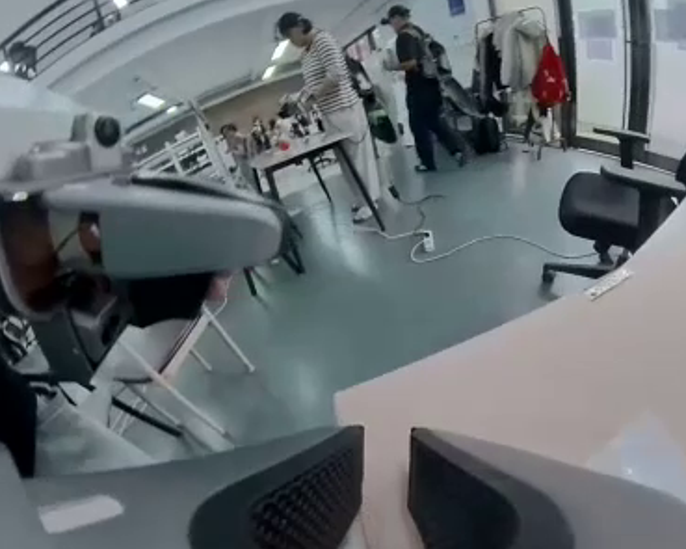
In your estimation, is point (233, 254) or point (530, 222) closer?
point (233, 254)

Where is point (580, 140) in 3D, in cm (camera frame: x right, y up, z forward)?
(244.2, 148.0, 217.0)

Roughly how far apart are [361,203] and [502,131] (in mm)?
2229

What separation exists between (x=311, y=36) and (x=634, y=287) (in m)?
2.080

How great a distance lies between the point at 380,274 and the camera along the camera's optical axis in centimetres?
161.3

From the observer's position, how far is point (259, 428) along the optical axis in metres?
1.076

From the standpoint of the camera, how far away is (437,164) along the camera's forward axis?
2.865 metres

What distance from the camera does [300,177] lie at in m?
4.163

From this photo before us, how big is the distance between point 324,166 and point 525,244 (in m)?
3.431

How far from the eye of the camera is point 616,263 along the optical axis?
2.682ft

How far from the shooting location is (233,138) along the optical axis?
399.7 cm

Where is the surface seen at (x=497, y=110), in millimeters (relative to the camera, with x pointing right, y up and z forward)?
(1739, 1966, 2727)

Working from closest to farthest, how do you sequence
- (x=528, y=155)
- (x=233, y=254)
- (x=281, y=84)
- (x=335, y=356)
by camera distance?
1. (x=233, y=254)
2. (x=335, y=356)
3. (x=528, y=155)
4. (x=281, y=84)

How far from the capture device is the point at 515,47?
1.940 m

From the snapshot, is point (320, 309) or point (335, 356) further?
point (320, 309)

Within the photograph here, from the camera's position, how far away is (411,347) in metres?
1.137

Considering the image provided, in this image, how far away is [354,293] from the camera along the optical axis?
5.111 ft

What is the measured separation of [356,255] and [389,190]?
0.847m

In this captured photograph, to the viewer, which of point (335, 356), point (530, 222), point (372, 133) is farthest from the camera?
point (372, 133)

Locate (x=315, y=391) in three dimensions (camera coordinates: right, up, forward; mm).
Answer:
(-127, -493, 1134)

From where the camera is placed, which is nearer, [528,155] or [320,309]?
[320,309]

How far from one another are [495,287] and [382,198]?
5.150 ft

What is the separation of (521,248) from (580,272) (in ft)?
1.409
